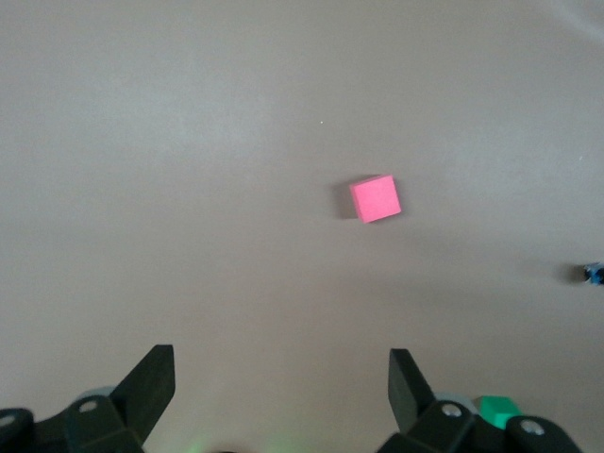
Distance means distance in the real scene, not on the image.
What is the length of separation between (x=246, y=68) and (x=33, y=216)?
0.44m

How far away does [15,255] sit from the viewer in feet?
2.08

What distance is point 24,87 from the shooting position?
0.59 meters

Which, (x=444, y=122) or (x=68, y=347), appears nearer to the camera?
(x=444, y=122)

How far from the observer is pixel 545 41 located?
573mm

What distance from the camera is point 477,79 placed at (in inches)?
22.96

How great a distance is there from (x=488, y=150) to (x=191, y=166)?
0.49 metres

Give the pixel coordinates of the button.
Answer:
(593, 274)

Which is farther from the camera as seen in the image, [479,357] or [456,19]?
[479,357]

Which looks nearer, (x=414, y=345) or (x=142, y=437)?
(x=142, y=437)

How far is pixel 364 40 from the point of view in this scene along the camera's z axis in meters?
0.57

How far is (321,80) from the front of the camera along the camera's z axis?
58.5 cm

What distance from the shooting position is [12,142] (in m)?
0.60

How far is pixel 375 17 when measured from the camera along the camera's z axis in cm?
56.9

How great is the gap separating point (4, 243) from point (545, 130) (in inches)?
36.91

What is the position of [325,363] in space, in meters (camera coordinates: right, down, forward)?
(0.037, 0.242, 0.664)

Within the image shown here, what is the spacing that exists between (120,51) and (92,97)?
8.7 cm

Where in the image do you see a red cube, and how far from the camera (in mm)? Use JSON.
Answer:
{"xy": [376, 197], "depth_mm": 559}

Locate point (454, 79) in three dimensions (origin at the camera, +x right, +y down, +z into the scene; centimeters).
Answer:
(24.0, -24.2, 58.3)
